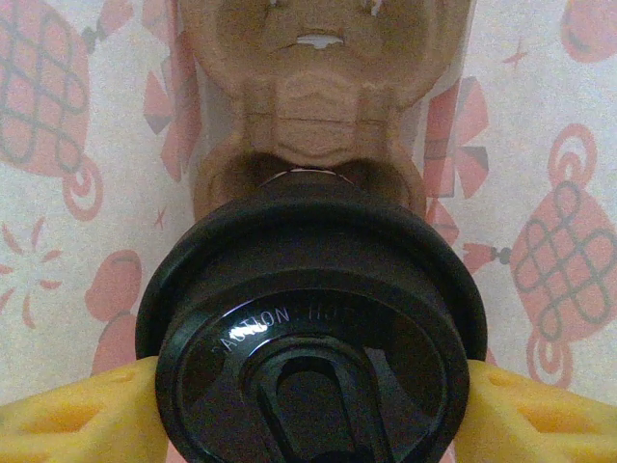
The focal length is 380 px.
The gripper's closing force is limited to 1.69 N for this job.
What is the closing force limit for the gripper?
The gripper's closing force is limited to 1.69 N.
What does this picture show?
It shows a black lidded cup between yellow gripper fingers, with a brown molded carrier on a pale patterned surface.
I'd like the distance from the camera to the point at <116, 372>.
8.2 cm
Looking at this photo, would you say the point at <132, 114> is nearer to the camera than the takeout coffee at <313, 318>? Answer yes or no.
no
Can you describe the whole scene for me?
A black cup with a glossy black lid is close to the camera, between two yellow gripper fingers. Behind it is a brown molded carrier that looks like a cardboard cup holder. Both are over a pale surface printed with pink and grey shapes.
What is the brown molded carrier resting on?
A pale surface with pink patterns
